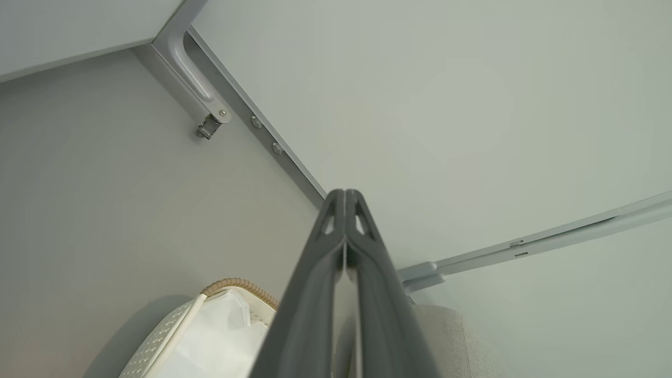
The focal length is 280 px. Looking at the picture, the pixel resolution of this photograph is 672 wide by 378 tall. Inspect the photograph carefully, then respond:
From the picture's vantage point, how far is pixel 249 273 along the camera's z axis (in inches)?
24.22

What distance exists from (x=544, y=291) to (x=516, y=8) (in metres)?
0.853

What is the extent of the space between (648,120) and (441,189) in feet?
1.450

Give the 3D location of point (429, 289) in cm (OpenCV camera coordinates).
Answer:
(33.4, 35.6, 100.1)

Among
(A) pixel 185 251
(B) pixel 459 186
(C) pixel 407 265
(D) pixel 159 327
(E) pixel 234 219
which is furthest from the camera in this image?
(C) pixel 407 265

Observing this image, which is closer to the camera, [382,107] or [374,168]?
[382,107]

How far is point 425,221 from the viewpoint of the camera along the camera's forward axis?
32.41 inches

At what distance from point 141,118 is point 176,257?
283 mm

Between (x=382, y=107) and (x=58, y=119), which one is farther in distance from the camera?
(x=382, y=107)

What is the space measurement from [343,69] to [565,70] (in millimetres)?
443

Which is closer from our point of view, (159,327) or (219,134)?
(159,327)

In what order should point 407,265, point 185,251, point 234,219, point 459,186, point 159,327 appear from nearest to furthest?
1. point 159,327
2. point 185,251
3. point 234,219
4. point 459,186
5. point 407,265

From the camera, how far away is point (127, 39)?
1.531ft

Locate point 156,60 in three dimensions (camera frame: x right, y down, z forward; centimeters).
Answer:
(-40.5, -29.2, 62.1)

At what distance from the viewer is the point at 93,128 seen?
18.48 inches

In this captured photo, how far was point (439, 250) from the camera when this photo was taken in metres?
0.877

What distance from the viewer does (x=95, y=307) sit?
0.389 metres

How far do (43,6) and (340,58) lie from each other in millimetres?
475

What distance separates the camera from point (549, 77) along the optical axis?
1.782ft

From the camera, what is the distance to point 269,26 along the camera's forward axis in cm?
60.2

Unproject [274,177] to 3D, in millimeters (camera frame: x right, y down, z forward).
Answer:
(-172, -33, 800)

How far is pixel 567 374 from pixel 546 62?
133.2 cm

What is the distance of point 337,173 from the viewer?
788 millimetres
